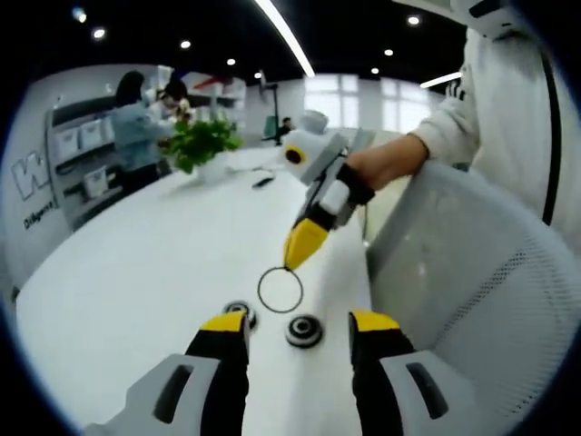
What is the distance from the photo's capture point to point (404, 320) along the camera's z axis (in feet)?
0.656

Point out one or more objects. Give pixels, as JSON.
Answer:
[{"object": "ring", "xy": [279, 309]}]

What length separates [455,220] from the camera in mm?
177

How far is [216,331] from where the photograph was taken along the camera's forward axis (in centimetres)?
8.0

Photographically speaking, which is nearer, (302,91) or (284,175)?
(284,175)

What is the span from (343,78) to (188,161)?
5167 mm

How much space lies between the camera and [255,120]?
4.619m

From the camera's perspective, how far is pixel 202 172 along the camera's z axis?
756mm

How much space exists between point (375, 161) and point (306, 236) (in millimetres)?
145

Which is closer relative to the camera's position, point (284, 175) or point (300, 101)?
point (284, 175)

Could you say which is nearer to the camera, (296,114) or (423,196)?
(423,196)

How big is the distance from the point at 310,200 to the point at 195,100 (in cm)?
363.5

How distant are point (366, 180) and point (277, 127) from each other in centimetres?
199.0

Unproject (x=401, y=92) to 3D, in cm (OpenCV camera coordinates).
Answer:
(288.2, -352.4, 374.6)

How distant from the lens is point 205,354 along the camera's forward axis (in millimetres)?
60

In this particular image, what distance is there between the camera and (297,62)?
3.716 m

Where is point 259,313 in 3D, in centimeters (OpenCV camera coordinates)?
(-4.7, 11.8, 22.8)

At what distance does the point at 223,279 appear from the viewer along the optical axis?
0.285m
